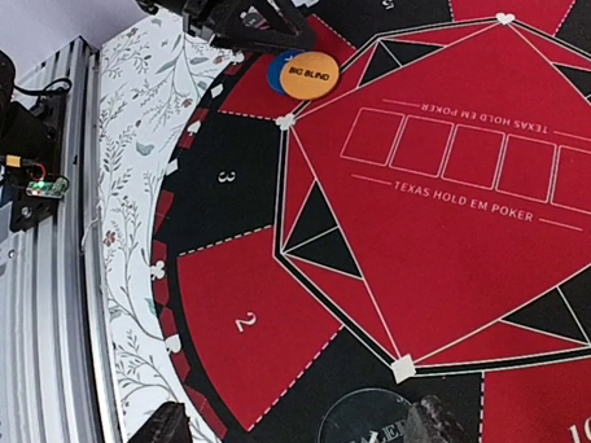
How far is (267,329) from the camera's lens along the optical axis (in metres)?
0.273

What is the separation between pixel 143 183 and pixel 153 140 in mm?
46

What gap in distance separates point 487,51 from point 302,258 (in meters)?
0.216

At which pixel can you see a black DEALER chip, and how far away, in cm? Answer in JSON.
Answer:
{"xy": [366, 441], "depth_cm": 22.2}

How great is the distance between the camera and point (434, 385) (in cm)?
22.6

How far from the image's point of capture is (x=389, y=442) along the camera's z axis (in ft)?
0.712

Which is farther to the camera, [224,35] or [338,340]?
[224,35]

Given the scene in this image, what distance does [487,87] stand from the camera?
29.4 cm

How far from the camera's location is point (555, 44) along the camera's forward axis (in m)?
0.289

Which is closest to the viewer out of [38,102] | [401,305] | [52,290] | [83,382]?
[401,305]

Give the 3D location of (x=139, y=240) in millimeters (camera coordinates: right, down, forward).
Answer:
(-127, 16, 345)

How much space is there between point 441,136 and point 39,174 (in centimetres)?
39.3

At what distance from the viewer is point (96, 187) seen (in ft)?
1.282

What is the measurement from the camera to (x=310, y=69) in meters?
0.346

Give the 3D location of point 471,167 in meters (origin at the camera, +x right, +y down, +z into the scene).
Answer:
(0.115, -0.034, 0.273)

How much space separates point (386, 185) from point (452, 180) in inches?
1.74

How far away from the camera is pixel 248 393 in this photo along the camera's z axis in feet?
0.849

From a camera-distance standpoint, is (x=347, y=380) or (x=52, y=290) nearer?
(x=347, y=380)
